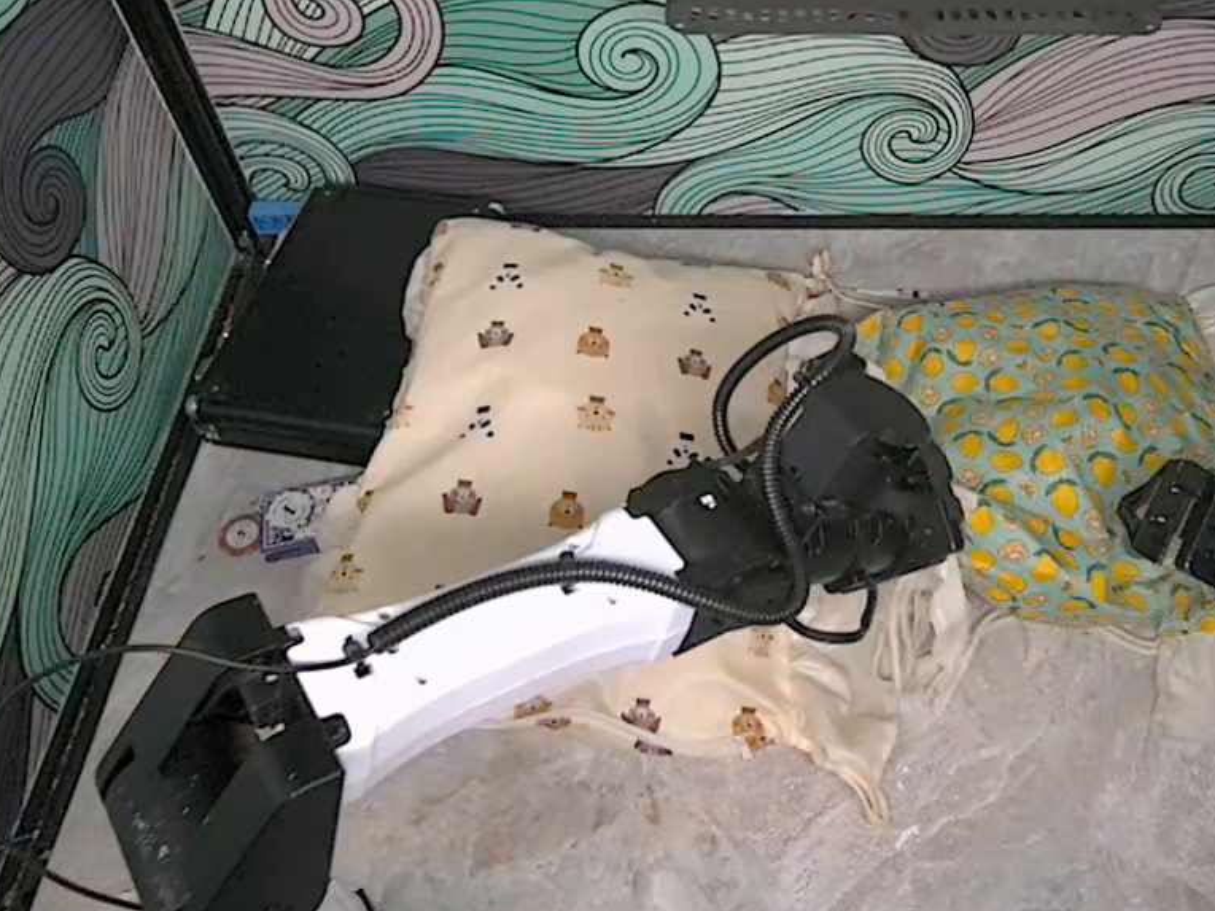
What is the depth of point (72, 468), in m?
0.97
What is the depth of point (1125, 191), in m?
1.25
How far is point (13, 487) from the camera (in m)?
0.90
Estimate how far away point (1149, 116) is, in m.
1.19
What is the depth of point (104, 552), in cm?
101.9
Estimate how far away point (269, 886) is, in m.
0.44
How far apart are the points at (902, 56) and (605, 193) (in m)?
0.35
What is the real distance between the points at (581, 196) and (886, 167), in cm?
33.1
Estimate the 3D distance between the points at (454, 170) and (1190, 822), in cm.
91.9
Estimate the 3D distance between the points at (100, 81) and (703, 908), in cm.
84.5
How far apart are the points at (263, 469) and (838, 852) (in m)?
0.60
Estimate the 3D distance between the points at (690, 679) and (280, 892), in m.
0.44
